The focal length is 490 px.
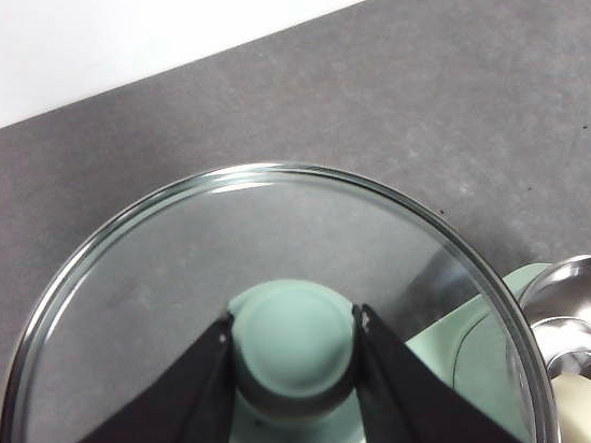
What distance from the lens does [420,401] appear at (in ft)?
0.263

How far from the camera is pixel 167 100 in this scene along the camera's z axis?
51.2 cm

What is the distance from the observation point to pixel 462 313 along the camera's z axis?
14.88 inches

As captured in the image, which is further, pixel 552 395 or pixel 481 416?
pixel 552 395

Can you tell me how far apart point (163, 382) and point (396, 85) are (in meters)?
0.524

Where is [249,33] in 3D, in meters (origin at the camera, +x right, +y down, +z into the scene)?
(-0.053, -0.216, 0.557)

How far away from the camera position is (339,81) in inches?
21.79

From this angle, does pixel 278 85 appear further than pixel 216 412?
Yes

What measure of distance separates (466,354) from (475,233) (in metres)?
0.150

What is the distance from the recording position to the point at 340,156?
0.504 metres

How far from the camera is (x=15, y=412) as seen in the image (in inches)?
5.47

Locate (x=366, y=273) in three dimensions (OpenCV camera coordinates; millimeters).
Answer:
(60, 44, 416)

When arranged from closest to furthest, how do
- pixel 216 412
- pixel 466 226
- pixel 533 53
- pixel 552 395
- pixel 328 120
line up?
pixel 216 412 → pixel 552 395 → pixel 466 226 → pixel 328 120 → pixel 533 53

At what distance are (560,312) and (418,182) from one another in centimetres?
19.0

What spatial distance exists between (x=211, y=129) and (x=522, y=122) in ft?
1.138

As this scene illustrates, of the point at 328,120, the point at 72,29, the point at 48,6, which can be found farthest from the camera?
the point at 328,120

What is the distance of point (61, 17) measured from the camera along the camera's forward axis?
0.414 m

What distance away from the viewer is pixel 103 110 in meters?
0.497

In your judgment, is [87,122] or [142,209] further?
[87,122]

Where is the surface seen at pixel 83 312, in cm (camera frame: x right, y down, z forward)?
(-6.9, 3.0, 16.1)

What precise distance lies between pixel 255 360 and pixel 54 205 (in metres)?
0.400

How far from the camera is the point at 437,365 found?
0.363 m

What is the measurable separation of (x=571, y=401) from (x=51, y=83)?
1.605ft
